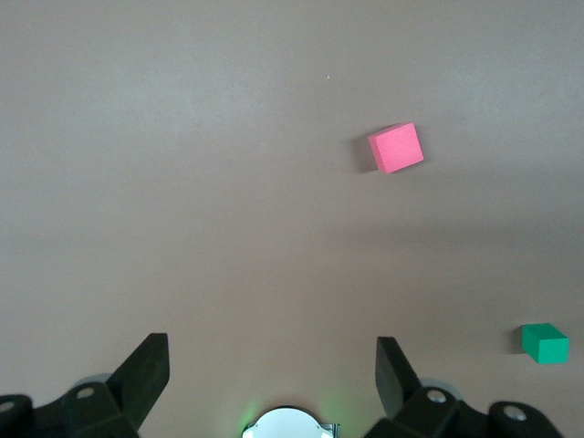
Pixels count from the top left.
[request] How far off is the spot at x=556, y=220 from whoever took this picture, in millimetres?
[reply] 607 millimetres
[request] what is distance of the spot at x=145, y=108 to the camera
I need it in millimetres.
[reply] 585 millimetres
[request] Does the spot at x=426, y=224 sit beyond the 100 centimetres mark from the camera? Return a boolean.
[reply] false
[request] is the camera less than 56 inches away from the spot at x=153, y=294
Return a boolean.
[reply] true
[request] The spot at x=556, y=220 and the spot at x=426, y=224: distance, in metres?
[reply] 0.223 metres
